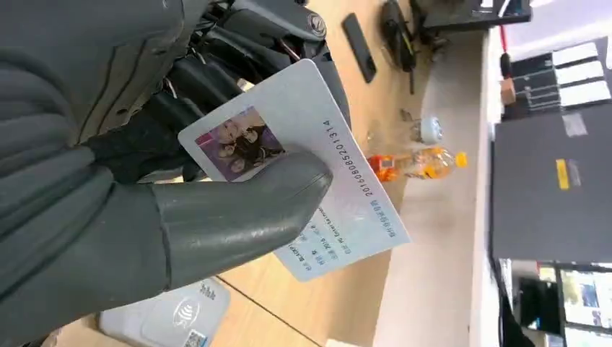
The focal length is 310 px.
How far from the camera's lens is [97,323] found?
0.278 meters

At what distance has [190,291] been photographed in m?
0.330

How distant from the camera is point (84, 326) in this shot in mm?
272

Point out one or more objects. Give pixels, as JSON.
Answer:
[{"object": "card", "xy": [303, 116]}]

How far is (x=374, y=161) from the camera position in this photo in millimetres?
744

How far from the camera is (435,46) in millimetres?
1264
